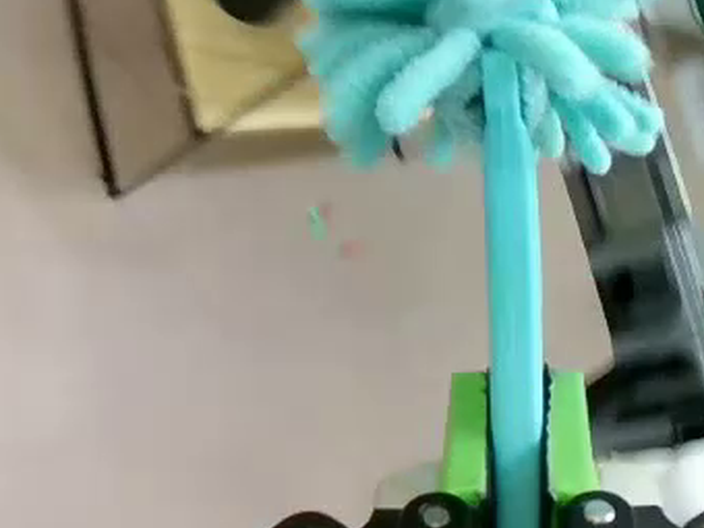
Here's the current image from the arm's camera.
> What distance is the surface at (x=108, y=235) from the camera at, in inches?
around 25.3 in
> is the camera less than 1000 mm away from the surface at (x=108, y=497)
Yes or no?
yes
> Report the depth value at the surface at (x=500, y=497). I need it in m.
around 0.123 m
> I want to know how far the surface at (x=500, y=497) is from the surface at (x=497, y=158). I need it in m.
around 0.060 m
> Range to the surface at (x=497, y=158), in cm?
around 13.3 cm
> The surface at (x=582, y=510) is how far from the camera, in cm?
around 10.0 cm
